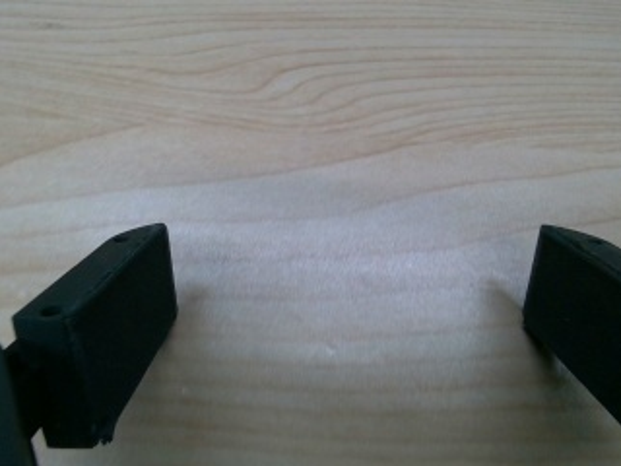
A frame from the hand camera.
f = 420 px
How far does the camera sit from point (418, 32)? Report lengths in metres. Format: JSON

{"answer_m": 0.147}

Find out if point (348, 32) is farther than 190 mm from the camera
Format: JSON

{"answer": false}

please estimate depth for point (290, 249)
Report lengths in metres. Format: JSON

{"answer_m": 0.109}

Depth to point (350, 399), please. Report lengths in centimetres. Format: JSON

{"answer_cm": 9.3}

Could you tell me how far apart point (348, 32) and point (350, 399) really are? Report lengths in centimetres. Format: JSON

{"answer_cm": 12.0}

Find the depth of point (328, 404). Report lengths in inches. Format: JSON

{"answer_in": 3.6}

